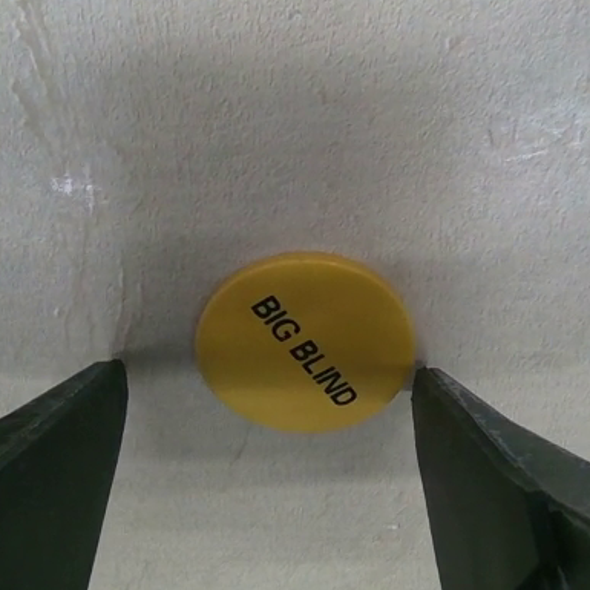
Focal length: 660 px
What gripper opening do I need for the yellow disc seen at (304, 342) (cm)? Just the number. -> 4.8
